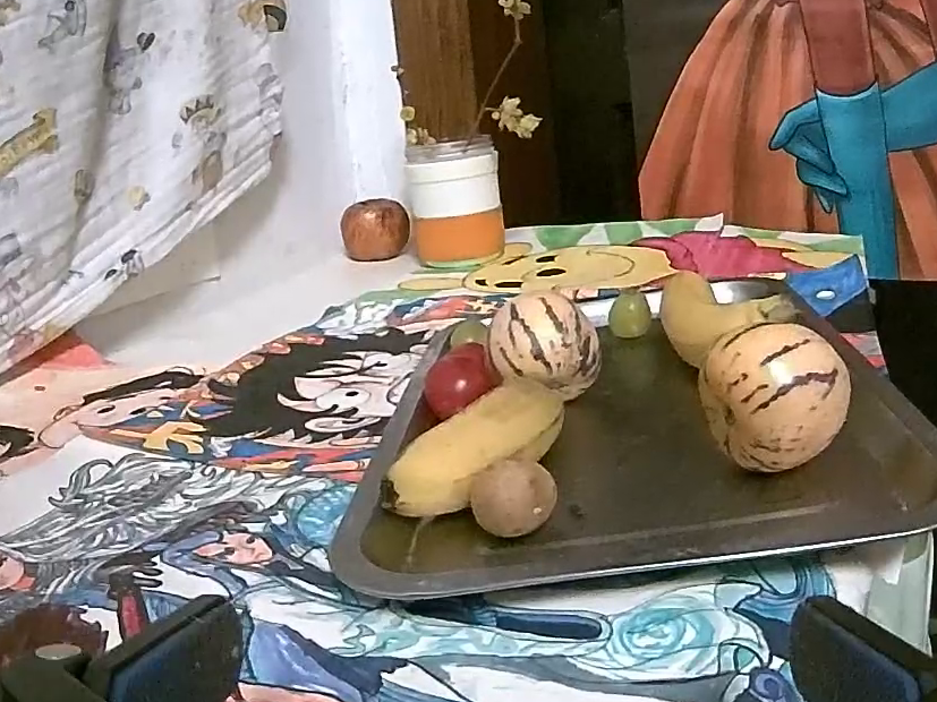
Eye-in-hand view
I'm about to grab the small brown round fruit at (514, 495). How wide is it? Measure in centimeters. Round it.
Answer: about 3cm
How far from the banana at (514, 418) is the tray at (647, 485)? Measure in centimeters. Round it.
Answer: about 5cm
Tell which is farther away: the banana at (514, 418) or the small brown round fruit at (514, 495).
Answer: the banana
